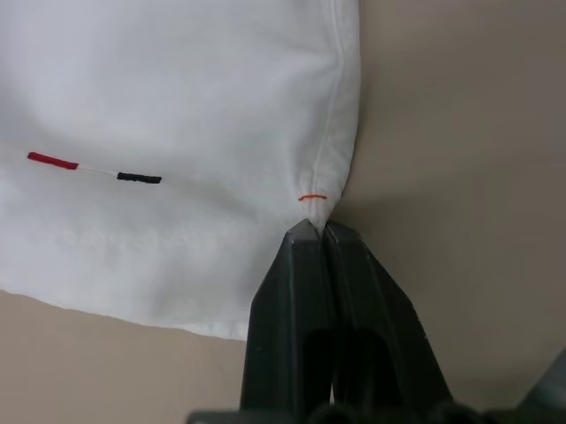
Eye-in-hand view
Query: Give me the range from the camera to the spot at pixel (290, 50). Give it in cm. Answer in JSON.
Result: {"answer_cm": 9.3}
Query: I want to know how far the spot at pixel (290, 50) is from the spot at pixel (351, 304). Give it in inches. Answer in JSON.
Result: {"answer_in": 2.7}
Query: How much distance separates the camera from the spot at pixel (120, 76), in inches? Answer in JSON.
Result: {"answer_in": 4.4}
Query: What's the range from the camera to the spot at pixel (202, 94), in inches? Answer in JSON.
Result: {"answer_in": 4.0}
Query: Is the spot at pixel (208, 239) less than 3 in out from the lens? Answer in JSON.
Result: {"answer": false}
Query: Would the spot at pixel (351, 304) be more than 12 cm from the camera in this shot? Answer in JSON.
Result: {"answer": false}
